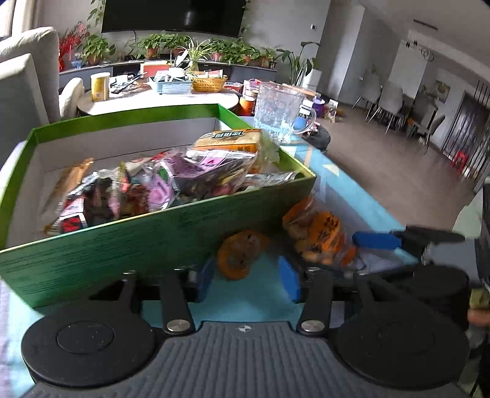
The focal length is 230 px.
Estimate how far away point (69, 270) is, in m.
0.113
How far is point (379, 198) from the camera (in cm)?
153.4
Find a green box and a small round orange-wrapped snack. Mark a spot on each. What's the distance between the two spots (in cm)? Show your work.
Green box: at (159, 242), depth ~ 14.6 cm
Small round orange-wrapped snack: at (240, 255), depth ~ 18.3 cm
Gap in the image plane ~ 5.6 cm
Depth gap = 18.3 - 14.6 = 3.7 cm
Total distance = sqrt(gap in the image plane**2 + depth gap**2) = sqrt(5.6**2 + 3.7**2) = 6.7 cm
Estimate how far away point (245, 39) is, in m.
2.341
